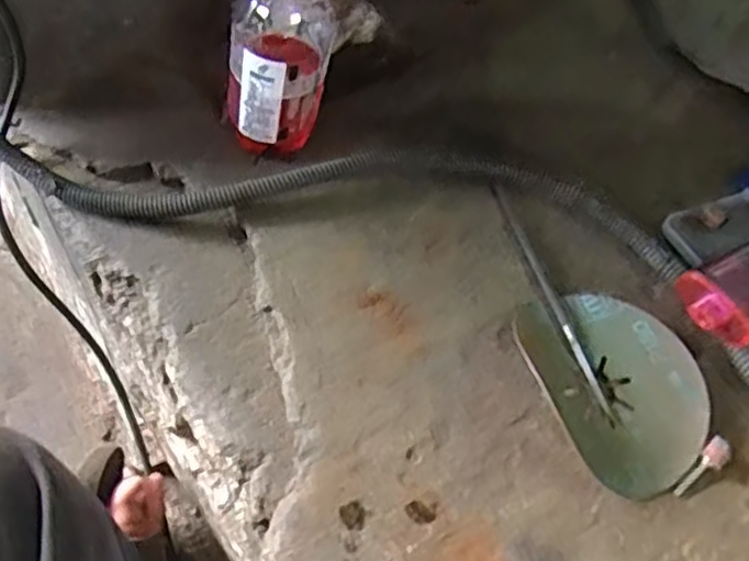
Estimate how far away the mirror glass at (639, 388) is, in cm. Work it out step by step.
Edge pixels: (568, 295), (680, 484)
Real size ≈ 11.8 cm
Size in pixels = √((680 - 568)² + (484 - 295)²) = 220 px
Focal length ≈ 760 px
Depth = focal length × real size / size in pixels = 760 × 11.8 / 220 = 40.8 cm
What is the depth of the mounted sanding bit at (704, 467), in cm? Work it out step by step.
Edge pixels: (724, 438), (680, 498)
Real size ≈ 3.8 cm
Size in pixels = √((724 - 680)² + (498 - 438)²) = 74 px
Depth = focal length × real size / size in pixels = 760 × 3.8 / 74 = 39.0 cm
